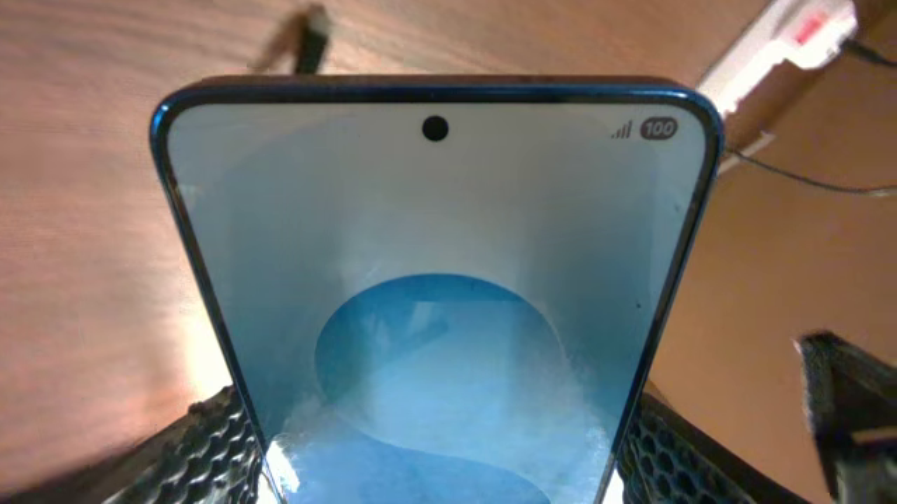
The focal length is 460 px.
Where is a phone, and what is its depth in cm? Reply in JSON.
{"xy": [437, 223], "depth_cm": 6.5}
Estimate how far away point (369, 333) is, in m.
0.075
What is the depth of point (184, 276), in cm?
23.2
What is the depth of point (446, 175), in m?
0.061
